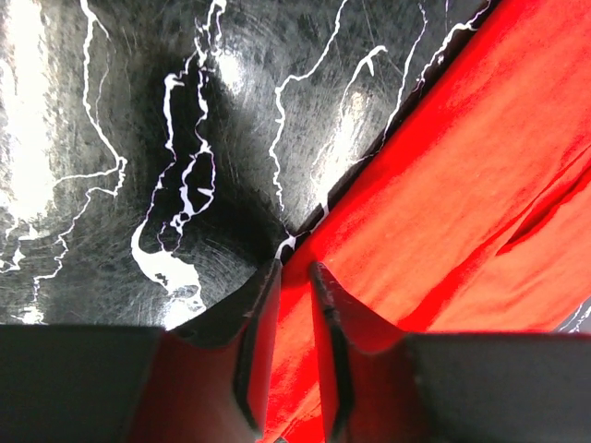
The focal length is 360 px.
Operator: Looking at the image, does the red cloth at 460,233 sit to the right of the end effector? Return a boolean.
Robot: True
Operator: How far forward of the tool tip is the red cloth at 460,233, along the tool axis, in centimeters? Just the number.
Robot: 3.1
